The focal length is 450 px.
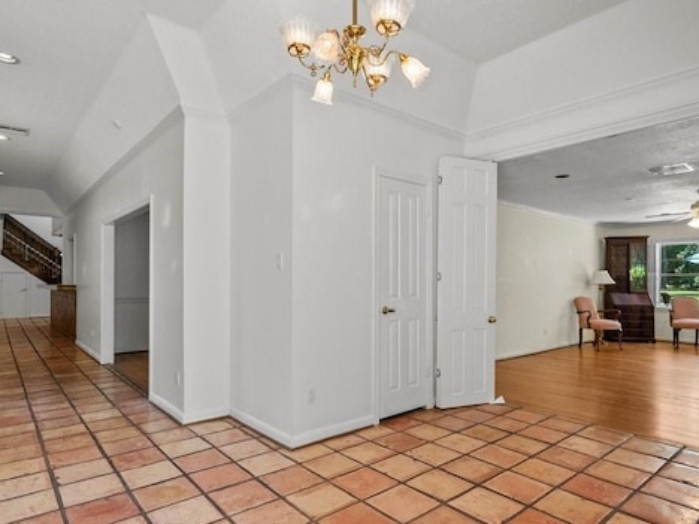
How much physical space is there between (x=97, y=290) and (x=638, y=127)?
6.67 meters

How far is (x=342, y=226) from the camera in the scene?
11.5 feet

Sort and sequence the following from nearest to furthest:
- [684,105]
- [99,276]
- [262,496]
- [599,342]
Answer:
[262,496], [684,105], [99,276], [599,342]

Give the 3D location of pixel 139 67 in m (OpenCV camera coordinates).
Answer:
(-1.73, -1.60, 3.82)

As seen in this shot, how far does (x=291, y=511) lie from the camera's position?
2271 mm

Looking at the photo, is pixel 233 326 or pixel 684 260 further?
pixel 684 260

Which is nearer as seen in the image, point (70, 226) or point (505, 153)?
point (505, 153)

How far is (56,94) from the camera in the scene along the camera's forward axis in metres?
4.68

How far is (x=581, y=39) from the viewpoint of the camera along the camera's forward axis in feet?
10.8

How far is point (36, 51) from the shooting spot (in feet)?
12.5

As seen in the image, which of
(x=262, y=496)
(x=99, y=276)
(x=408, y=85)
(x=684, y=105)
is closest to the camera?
(x=262, y=496)

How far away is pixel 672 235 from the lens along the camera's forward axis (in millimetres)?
9347

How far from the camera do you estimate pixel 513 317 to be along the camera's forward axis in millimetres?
7429

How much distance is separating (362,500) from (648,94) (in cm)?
329

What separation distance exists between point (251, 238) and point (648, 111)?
3051 mm

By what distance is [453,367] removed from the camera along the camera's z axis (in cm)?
417

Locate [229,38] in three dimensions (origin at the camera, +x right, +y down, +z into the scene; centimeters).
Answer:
(-86, -161, 333)

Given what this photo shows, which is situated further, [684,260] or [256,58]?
[684,260]

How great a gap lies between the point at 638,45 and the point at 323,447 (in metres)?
3.51

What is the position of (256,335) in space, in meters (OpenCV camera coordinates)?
(-0.73, 0.58, 3.55)

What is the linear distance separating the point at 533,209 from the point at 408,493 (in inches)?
260

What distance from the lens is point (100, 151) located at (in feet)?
18.5

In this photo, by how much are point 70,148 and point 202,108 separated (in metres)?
3.64
